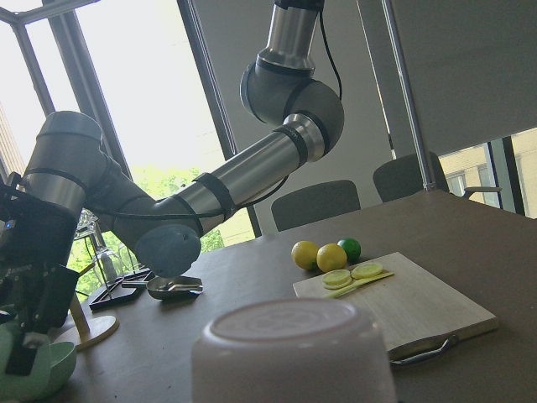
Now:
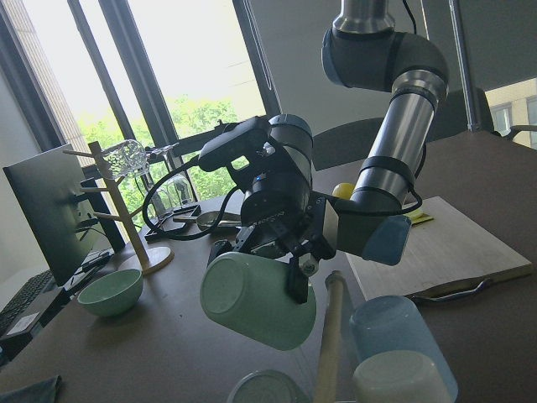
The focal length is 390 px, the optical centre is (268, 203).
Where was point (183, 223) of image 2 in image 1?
[133, 289]
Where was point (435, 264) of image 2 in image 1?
[397, 322]
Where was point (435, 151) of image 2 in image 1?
[394, 210]
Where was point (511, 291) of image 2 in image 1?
[478, 349]
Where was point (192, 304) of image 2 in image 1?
[131, 381]
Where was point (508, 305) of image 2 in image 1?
[476, 364]
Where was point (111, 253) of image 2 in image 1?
hidden
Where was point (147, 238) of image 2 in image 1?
[92, 306]
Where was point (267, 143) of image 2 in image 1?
moved
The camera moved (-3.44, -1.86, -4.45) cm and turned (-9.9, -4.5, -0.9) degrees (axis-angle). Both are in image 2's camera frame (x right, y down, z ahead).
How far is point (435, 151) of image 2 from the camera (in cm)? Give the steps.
Match in image 1: (394, 210)
Lens distortion: small
With the camera's turn undone = (394, 210) rotated by (9.9, 4.5, 0.9) degrees = (431, 144)
Disparity in y = 144 − 151 = -7 px, too small to triangulate
Depth by eye ≈ 122.2 cm
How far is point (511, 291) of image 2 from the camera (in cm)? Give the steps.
Match in image 1: (478, 349)
Lens distortion: small
With the camera's turn undone = (478, 349) rotated by (9.9, 4.5, 0.9) degrees = (506, 284)
Disparity in y = 284 − 291 = -7 px, too small to triangulate
Depth by eye ≈ 53.7 cm
